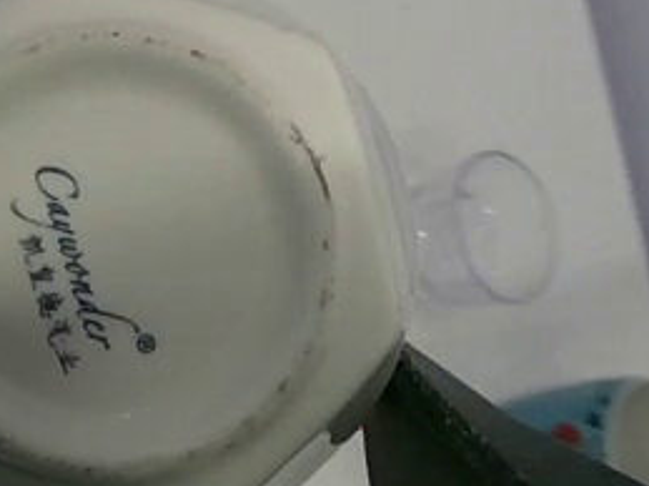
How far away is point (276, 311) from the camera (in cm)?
10.4

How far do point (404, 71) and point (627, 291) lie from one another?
261 millimetres

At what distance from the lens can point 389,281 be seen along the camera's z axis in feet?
0.37

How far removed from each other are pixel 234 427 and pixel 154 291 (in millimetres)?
17

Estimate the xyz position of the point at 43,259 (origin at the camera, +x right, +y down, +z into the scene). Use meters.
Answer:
(-0.030, 0.002, 0.101)

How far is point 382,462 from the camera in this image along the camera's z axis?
0.14 metres

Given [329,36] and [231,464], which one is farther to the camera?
[329,36]

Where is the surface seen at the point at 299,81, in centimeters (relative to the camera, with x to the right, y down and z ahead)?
(-0.3, -1.8, 11.1)

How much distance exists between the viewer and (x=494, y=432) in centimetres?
10.8

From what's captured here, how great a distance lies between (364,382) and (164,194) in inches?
1.25

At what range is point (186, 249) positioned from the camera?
4.07 inches

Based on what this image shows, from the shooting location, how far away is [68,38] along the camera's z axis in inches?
4.09

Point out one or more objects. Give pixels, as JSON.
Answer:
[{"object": "clear glass", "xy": [479, 226]}]

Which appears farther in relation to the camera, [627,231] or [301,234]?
[627,231]

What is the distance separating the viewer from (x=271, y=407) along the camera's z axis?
0.343ft

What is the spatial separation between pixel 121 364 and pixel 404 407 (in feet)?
0.14

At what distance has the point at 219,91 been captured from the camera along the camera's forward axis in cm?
10.5

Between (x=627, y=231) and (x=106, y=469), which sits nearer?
(x=106, y=469)
